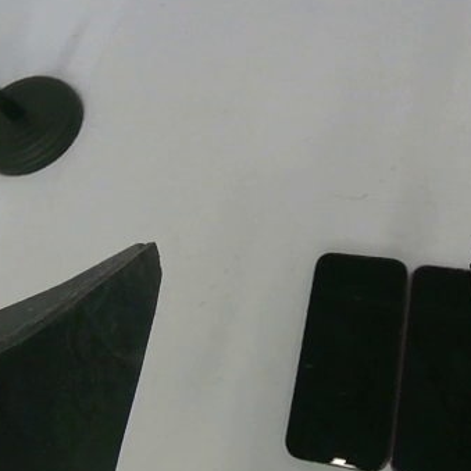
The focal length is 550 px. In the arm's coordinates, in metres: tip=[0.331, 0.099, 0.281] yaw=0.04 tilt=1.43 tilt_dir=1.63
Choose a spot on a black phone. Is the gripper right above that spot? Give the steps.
Black phone: at (348, 370)
Going straight down, the gripper lands at: (381, 412)
Offset right in the image ≈ -0.022 m
Offset up in the image ≈ 0.028 m
Image right, in the arm's axes = (cos(yaw), sin(yaw)) = (cos(0.04), sin(0.04)) = (0.999, 0.040)
Image up, in the arm's axes = (-sin(yaw), cos(yaw)) = (-0.040, 0.999)
Move = offset right × image right + offset up × image up = -0.022 × (0.999, 0.040) + 0.028 × (-0.040, 0.999) = (-0.023, 0.027) m
Target = tip + move = (0.331, 0.099) + (-0.023, 0.027) = (0.308, 0.126) m
Length of the move = √((-0.023)² + 0.027²) = 0.035 m
Lined up (within 0.02 m)? 0.035 ≥ 0.02, so no
